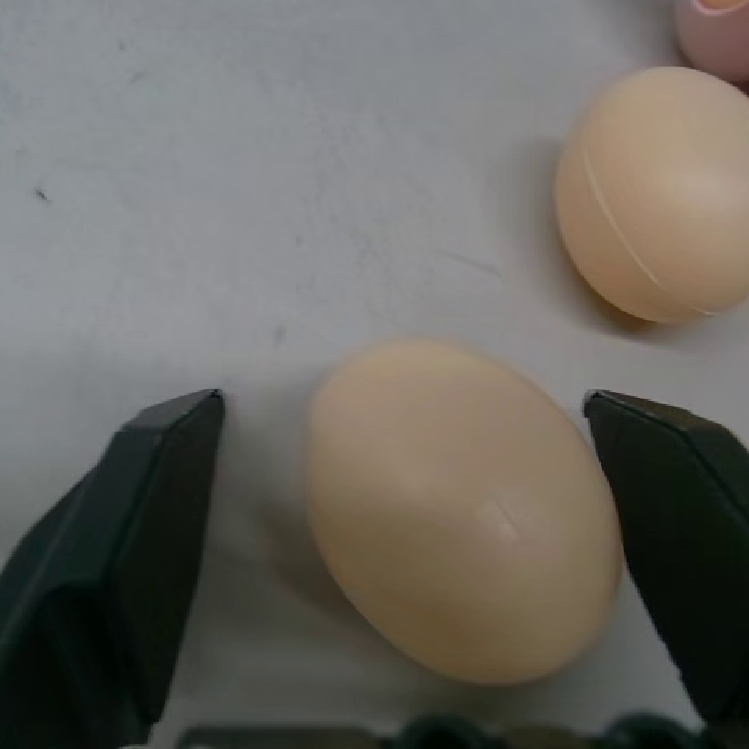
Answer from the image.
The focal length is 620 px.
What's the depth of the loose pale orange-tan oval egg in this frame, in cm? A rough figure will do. Around 7 cm.
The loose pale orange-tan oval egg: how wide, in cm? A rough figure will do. Around 5 cm.
